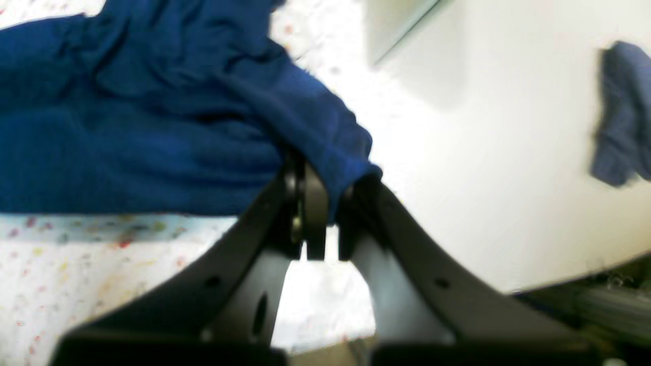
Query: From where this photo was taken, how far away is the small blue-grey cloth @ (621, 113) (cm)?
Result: Around 54.1 cm.
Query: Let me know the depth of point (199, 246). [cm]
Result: Around 35.7 cm.
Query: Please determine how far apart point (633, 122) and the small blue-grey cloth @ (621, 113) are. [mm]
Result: Around 37 mm.
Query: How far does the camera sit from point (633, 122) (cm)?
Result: Around 54.6 cm.
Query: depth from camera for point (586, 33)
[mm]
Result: Around 539 mm.
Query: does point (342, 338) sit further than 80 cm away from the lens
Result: Nope.
